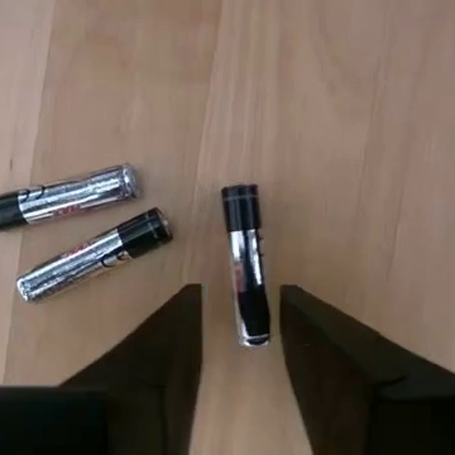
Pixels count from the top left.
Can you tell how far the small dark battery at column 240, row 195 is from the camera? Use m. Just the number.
0.11
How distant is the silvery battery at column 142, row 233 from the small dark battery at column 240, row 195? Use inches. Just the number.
1
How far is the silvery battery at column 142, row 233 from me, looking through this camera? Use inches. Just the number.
4
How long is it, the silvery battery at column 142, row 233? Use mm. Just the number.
45
